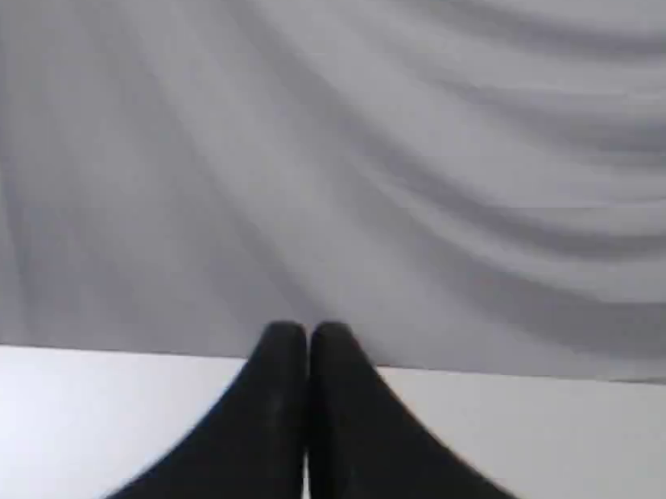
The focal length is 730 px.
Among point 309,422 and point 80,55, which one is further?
point 80,55

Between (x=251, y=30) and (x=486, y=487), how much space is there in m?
1.314

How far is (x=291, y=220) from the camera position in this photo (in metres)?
1.490

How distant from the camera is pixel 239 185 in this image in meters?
1.454

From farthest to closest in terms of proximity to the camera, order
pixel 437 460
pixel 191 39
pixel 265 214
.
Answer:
pixel 265 214
pixel 191 39
pixel 437 460

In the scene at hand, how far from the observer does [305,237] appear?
1.507 meters

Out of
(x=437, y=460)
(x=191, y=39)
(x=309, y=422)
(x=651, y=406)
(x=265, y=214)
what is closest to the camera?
(x=437, y=460)

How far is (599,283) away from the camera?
1.547m

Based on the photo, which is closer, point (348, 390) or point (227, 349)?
point (348, 390)

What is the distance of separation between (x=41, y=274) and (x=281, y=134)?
2.004 feet

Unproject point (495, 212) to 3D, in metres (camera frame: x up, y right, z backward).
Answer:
(0.074, 0.326, -1.478)

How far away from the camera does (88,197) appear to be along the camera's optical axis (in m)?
1.470

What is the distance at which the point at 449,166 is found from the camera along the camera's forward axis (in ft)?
4.701

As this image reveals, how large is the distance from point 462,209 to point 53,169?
0.823 metres

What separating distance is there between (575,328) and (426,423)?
1.007 meters

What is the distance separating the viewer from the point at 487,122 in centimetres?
139.0

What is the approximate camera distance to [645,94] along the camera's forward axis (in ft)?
4.470

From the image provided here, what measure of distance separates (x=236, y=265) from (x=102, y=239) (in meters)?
0.283

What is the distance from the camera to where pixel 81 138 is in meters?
1.408

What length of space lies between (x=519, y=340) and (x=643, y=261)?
30.1 cm

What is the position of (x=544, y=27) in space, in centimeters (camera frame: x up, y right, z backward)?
(39.9, 38.0, -130.6)

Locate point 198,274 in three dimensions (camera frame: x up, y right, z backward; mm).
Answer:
(-52, -286, -1549)

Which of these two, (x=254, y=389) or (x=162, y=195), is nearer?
(x=254, y=389)
